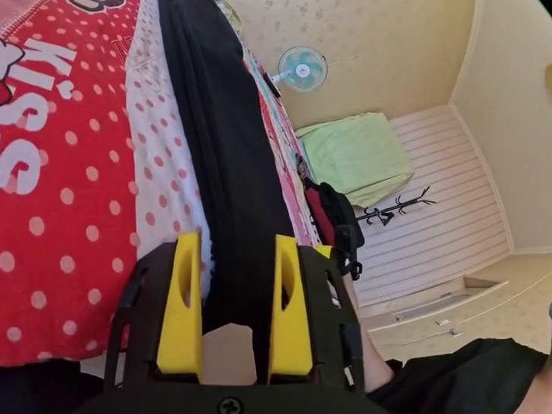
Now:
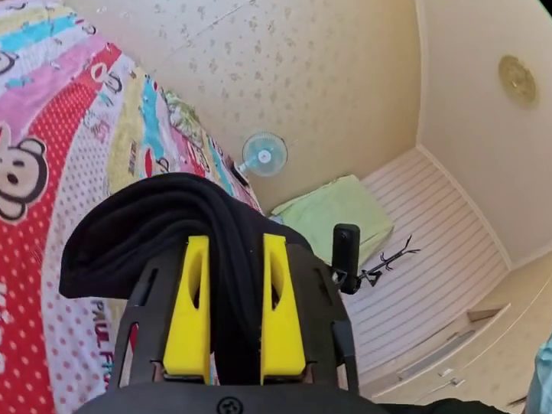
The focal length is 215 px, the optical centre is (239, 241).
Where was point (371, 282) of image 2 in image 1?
[383, 222]
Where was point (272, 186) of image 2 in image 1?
[303, 103]
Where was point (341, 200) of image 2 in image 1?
[367, 134]
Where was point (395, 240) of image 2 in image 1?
[412, 187]
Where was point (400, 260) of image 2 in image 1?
[413, 207]
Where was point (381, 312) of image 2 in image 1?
[386, 253]
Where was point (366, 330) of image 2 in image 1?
[369, 267]
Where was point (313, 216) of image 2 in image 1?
[336, 144]
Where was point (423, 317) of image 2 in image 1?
[425, 268]
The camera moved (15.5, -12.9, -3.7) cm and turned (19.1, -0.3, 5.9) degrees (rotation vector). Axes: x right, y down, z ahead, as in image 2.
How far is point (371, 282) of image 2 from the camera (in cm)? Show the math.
In image 1: (383, 222)
Lens distortion: too large to triangulate
Estimated depth ≈ 198.1 cm
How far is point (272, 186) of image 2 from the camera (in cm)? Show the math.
In image 1: (303, 103)
Lens distortion: too large to triangulate
Estimated depth ≈ 223.4 cm
